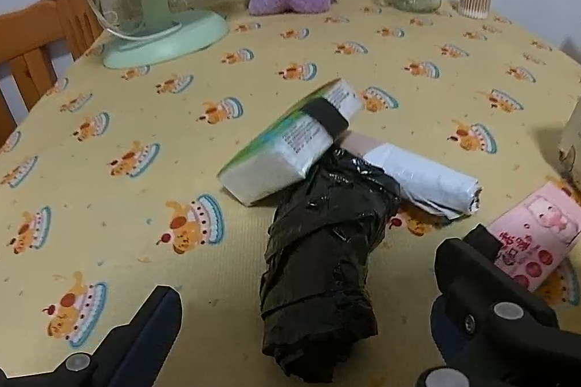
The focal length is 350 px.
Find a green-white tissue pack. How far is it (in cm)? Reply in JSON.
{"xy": [293, 150], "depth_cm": 15.3}
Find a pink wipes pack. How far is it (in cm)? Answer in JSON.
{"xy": [540, 241], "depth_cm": 14.7}
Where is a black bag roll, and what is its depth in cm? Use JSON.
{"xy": [322, 259], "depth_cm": 12.5}
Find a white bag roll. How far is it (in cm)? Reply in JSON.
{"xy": [425, 178], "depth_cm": 17.1}
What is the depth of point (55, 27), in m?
0.475
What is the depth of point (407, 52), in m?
0.345
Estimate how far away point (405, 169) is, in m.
0.178
